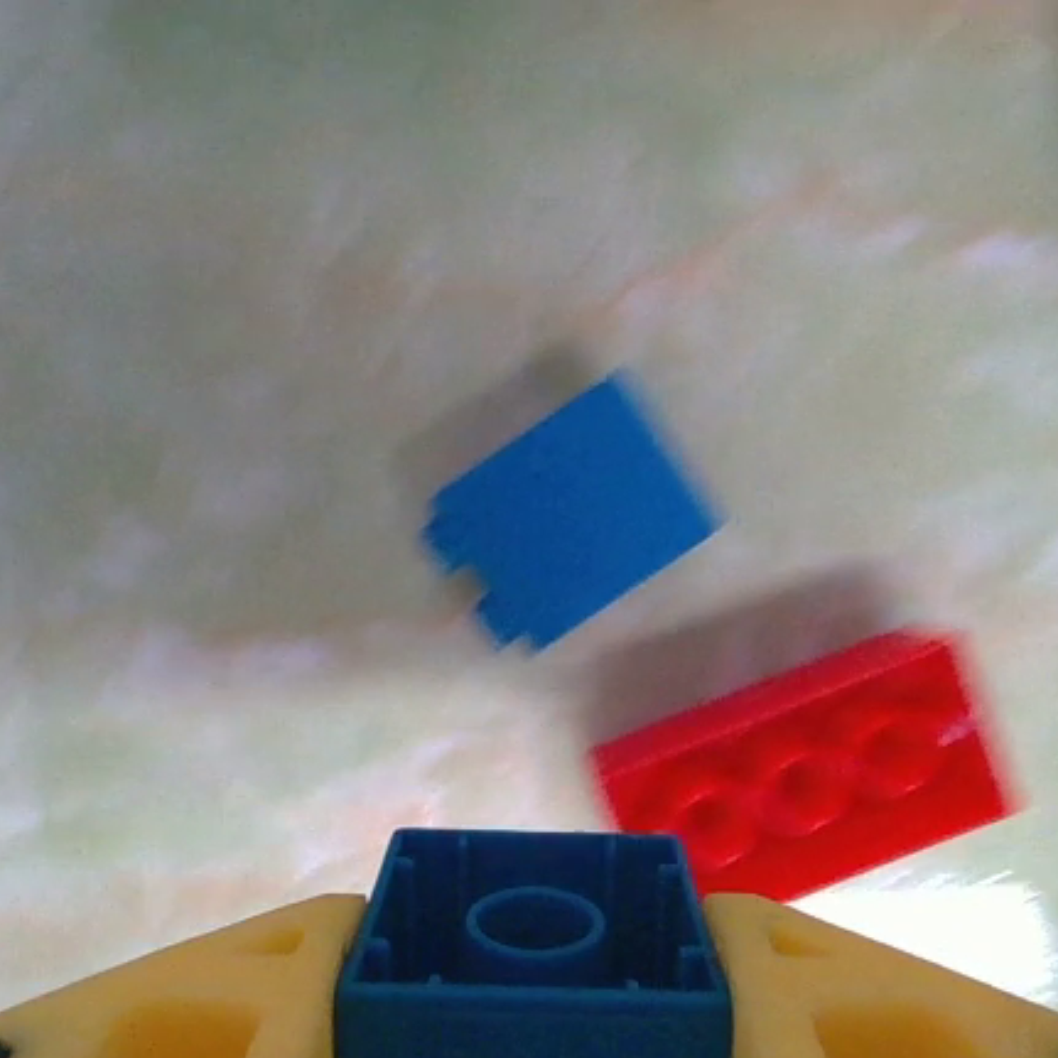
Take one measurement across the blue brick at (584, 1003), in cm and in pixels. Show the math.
Actual span ~ 3.0 cm
Edge pixels: (335, 1003), (730, 1003)
Apparent span = 730 - 335 = 395 px
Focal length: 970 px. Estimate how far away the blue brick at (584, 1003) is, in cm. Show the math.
Distance from the camera = focal length * actual span / apparent span = 970 * 3.0 / 395 = 7.4 cm
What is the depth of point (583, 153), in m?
0.172
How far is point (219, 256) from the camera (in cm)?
17.1
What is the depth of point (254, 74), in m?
0.170
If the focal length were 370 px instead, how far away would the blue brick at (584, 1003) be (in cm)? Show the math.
Distance from the camera = focal length * actual span / apparent span = 370 * 3.0 / 395 = 2.8 cm
